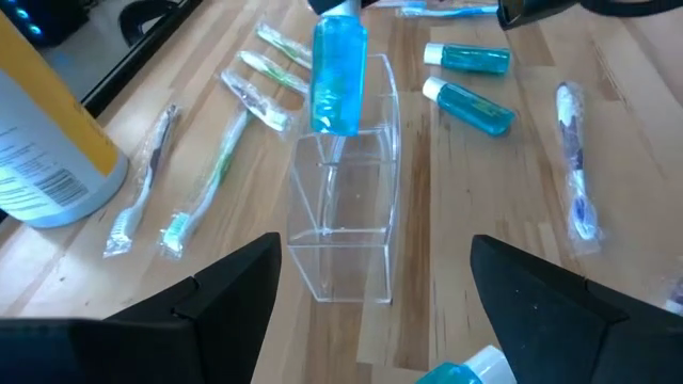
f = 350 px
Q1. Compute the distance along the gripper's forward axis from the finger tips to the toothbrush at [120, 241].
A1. 168 millimeters

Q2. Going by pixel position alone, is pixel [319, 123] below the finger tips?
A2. no

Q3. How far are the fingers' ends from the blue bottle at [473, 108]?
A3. 263 millimeters

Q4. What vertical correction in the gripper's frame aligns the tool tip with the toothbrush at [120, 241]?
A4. 84 millimeters down

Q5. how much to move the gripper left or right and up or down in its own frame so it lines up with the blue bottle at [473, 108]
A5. 111 millimeters right; 21 millimeters up

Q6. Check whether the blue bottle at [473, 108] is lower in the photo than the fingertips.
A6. no

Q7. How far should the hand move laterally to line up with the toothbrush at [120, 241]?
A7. 205 millimeters left

